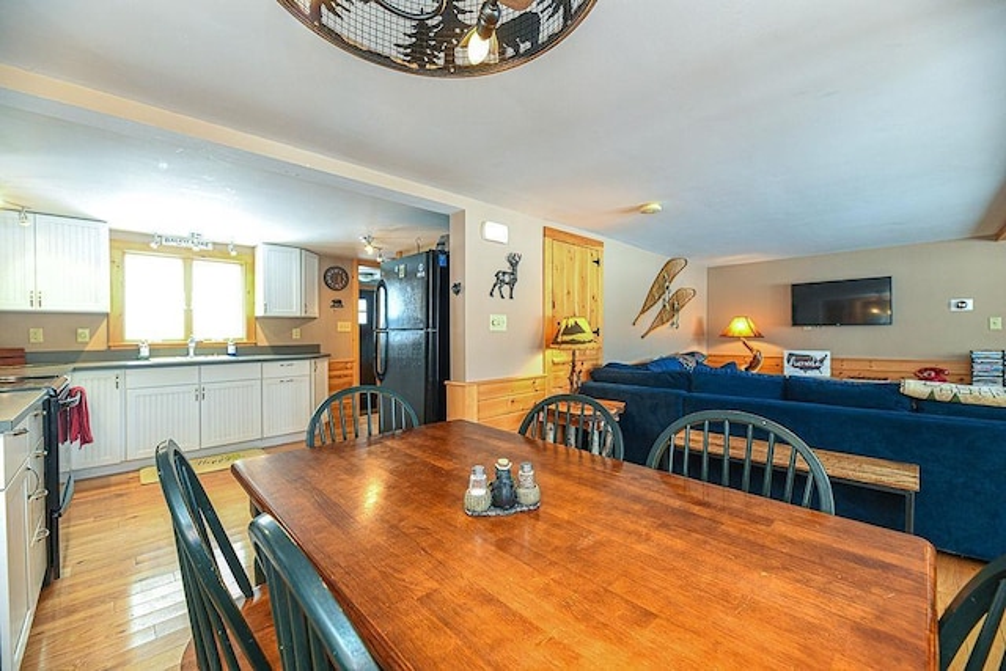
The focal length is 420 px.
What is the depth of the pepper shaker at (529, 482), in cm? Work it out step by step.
Edges: (528, 461), (528, 507)
Actual size ≈ 11.7 cm
Size in pixels = 507 − 461 = 46 px
Depth = focal length × actual size ÷ size in pixels = 420 × 11.7 ÷ 46 = 106.8 cm
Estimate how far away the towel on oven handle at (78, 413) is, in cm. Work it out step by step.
Edges: (75, 386), (80, 448)
Actual size ≈ 40.2 cm
Size in pixels = √((80 − 75)² + (448 − 386)²) = 62 px
Depth = focal length × actual size ÷ size in pixels = 420 × 40.2 ÷ 62 = 272.3 cm
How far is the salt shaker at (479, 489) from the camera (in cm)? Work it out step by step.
Edges: (477, 464), (476, 514)
Actual size ≈ 12.4 cm
Size in pixels = √((477 − 476)² + (514 − 464)²) = 50 px
Depth = focal length × actual size ÷ size in pixels = 420 × 12.4 ÷ 50 = 104.2 cm
